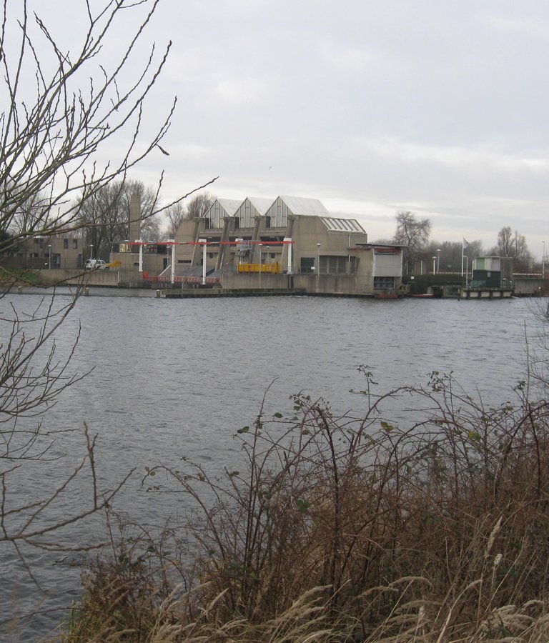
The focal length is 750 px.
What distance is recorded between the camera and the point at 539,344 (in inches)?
1152

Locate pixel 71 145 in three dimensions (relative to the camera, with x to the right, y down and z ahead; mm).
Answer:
(-1123, -973, 4129)

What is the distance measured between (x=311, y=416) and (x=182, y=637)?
23.1 feet

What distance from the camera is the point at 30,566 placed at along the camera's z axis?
9359mm

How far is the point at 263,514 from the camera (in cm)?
1017

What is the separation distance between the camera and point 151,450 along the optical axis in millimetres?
14562

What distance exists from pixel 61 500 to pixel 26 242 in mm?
8065

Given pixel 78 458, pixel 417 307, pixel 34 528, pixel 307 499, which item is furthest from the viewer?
pixel 417 307

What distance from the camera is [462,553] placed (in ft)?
19.0

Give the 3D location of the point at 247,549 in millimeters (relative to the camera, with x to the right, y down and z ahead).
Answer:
(-228, 1938, 6363)

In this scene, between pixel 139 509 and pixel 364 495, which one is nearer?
pixel 364 495

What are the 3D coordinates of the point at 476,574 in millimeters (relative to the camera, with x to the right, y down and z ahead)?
(1584, 1987, 5863)

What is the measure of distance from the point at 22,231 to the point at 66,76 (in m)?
0.90

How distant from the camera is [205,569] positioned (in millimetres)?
6602

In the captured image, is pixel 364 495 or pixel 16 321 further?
pixel 364 495

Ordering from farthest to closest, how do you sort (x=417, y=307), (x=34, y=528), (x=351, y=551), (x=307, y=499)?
1. (x=417, y=307)
2. (x=34, y=528)
3. (x=307, y=499)
4. (x=351, y=551)

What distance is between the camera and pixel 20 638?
768 centimetres

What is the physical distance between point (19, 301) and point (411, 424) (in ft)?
174

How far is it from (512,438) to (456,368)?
21.3m

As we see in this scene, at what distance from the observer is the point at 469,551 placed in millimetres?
6184

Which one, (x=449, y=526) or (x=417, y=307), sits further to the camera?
(x=417, y=307)

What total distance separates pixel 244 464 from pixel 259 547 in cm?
707

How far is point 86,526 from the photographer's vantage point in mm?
10664
